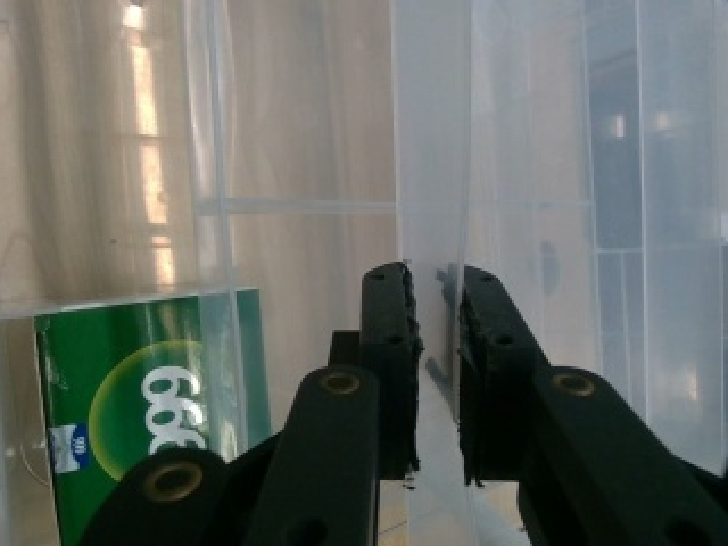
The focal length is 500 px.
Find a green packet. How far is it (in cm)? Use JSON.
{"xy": [137, 381], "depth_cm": 16.4}
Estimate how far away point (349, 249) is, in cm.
31.9
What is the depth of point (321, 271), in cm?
30.7
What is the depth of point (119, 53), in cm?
23.9
